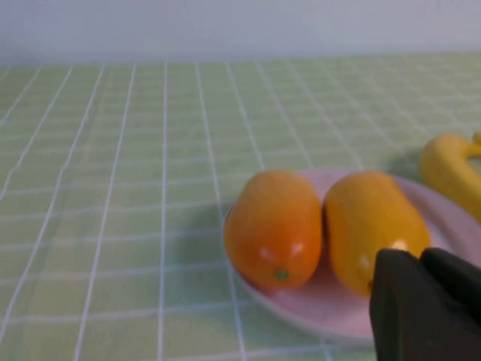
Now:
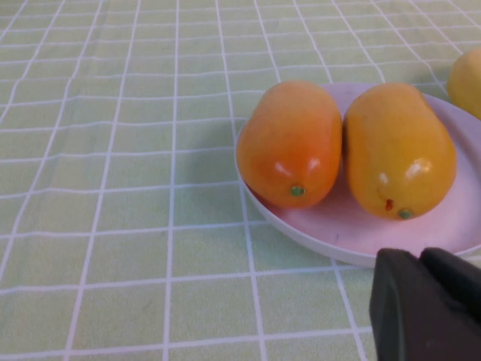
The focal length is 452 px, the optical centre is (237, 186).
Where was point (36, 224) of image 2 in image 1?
[27, 311]
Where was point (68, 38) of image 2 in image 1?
[62, 129]
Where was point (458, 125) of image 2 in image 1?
[429, 204]
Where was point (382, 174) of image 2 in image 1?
[362, 257]
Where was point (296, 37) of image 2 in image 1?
[276, 125]
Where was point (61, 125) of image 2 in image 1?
[53, 212]
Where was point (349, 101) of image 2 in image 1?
[327, 184]
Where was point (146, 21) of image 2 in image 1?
[136, 112]
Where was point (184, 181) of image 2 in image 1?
[173, 263]
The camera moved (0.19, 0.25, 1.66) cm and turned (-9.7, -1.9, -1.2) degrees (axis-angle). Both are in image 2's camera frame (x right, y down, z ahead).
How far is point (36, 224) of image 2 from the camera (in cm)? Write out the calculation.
Match in image 1: (27, 311)
Lens distortion: small
With the camera's turn undone = (27, 311) rotated by (9.7, 1.9, 1.2) degrees = (49, 226)
Parallax in x = 49 − 36 = 13 px
Pixels from centre = 49 − 237 = -188 px
Depth = (focal length × move right − pixels from centre × move ahead) ÷ parallax = (452 × 0.19 − (-188) × 1.66) ÷ 13 = (85.88 − (-312.08)) ÷ 13 = 397.96 ÷ 13 = 30.6 cm
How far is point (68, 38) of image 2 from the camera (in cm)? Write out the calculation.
Match in image 1: (62, 129)
Lens distortion: small
With the camera's turn undone = (62, 129) rotated by (9.7, 1.9, 1.2) degrees = (75, 46)
Parallax in y = 46 − 38 = 8 px, too small to triangulate
Depth ≈ 50.3 cm
